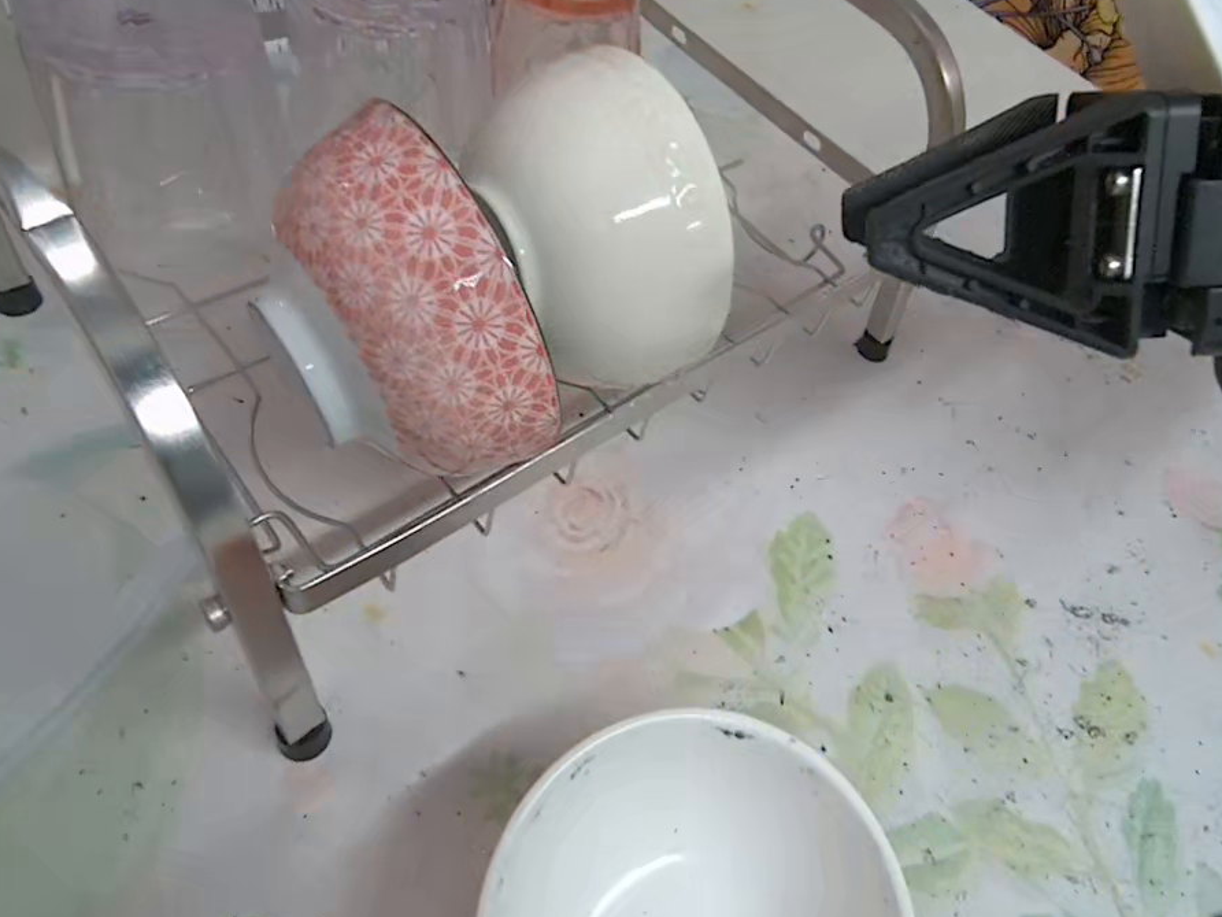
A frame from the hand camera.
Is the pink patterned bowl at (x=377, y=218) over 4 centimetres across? yep
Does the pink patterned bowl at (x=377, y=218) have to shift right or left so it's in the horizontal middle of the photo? right
